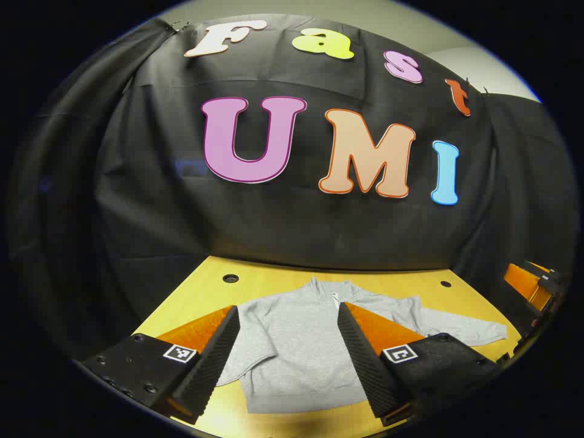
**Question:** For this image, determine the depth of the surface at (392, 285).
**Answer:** 57.5 centimetres

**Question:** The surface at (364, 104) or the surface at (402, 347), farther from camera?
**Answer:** The surface at (364, 104)

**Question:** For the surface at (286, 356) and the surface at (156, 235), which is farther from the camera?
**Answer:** The surface at (156, 235)

